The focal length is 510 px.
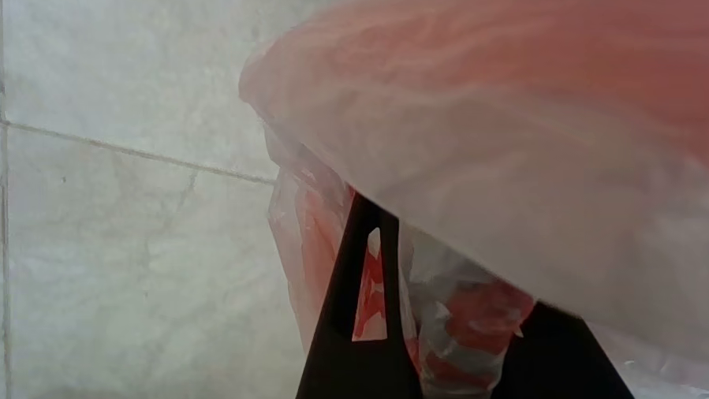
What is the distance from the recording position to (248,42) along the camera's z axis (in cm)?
31.8

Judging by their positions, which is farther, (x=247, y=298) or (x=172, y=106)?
(x=247, y=298)

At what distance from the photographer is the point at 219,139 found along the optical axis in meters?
0.34

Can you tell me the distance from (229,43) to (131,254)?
17.1 cm

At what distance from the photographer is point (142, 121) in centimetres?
33.5

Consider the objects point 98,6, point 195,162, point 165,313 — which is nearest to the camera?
point 98,6

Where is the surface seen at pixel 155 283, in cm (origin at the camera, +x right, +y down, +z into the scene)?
(-14.9, 6.3, 39.4)

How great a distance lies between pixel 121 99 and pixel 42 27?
0.184 ft

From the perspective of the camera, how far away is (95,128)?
1.099ft

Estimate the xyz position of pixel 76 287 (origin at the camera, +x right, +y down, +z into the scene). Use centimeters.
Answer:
(-20.6, 6.5, 39.0)

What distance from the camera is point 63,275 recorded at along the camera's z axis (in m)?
0.38

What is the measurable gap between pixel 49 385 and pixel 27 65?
0.26 metres

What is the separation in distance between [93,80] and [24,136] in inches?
2.38

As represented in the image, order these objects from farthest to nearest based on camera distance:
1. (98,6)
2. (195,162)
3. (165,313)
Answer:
(165,313)
(195,162)
(98,6)

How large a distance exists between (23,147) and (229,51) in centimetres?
14.8

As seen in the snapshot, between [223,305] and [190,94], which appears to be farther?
[223,305]

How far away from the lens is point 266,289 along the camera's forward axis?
0.41 metres

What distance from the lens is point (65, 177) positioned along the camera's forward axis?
0.35 m

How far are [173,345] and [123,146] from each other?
6.85 inches

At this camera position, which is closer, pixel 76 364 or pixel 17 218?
pixel 17 218

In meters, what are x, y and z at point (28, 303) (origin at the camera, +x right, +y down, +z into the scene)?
(-0.243, 0.078, 0.393)

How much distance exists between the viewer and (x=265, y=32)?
316 millimetres

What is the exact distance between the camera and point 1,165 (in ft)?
1.12
